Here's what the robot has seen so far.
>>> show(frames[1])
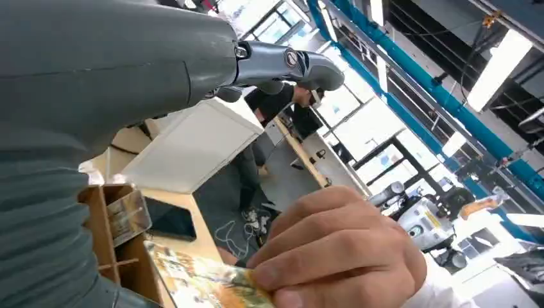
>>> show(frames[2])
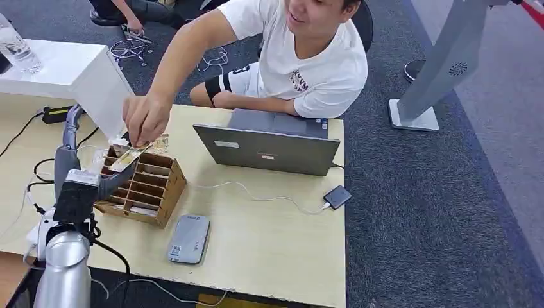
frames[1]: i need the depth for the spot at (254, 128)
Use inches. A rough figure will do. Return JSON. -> {"estimate_in": 25}
